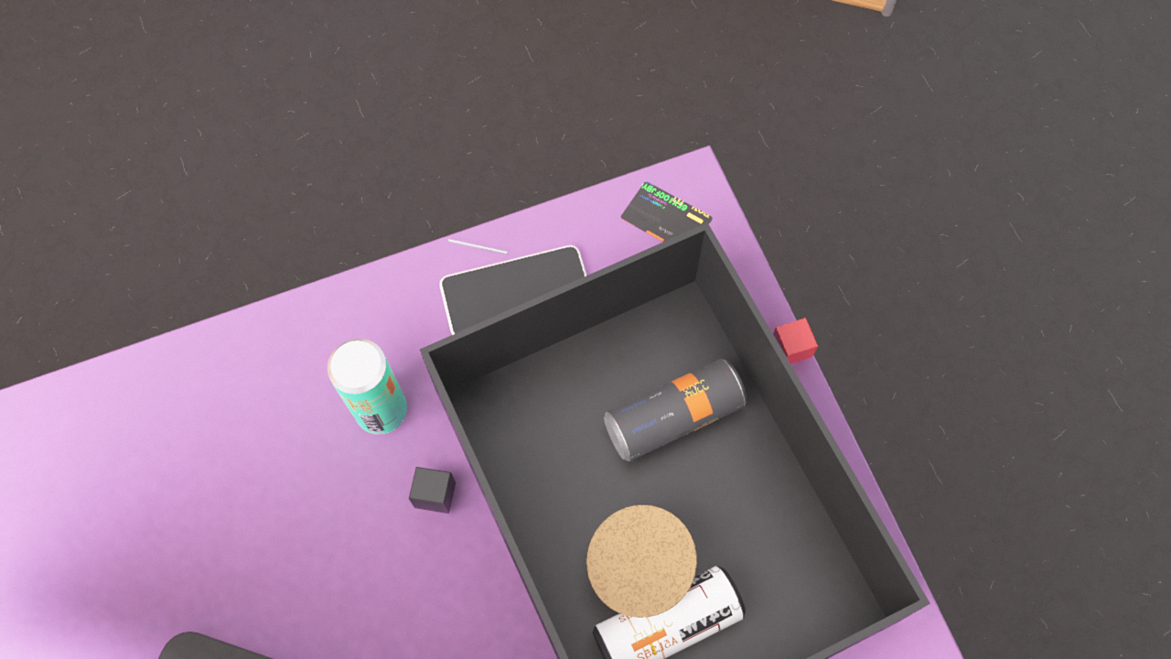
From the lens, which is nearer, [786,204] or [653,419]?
[653,419]

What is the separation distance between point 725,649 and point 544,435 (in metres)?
0.268

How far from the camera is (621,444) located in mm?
1094

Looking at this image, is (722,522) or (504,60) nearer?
(722,522)

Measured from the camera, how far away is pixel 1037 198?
2265 millimetres

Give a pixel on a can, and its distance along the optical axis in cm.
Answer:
(675, 409), 110.0 cm

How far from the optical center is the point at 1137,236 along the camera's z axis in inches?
87.85

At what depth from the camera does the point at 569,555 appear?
3.611 feet

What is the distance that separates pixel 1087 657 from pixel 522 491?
1.280 meters

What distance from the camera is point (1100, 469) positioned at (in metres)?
2.058

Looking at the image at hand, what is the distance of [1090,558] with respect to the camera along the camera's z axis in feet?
6.554

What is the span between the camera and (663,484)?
1.126 meters

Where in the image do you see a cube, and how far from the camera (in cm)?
[796, 340], 115.0 cm

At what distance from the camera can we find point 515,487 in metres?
1.126

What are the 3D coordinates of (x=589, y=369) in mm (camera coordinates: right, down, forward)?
(4, 41, 1172)

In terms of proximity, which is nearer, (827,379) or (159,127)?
(827,379)

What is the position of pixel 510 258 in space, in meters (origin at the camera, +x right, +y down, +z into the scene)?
(-0.080, -0.076, 1.223)

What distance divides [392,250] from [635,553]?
131.2cm

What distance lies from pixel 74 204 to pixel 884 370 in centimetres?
161.1
